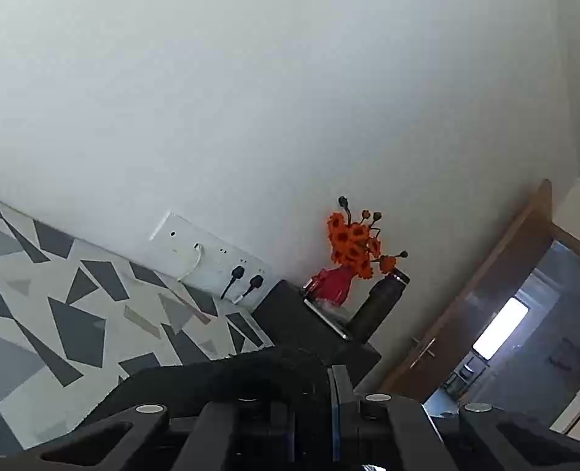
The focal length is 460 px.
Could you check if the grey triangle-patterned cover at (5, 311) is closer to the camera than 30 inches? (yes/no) Yes.
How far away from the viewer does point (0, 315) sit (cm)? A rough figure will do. 53
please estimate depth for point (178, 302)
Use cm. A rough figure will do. 103
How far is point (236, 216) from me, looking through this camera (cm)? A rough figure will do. 118
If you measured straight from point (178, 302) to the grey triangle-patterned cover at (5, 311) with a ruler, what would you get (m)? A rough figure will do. 0.52
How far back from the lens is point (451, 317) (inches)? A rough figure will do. 81
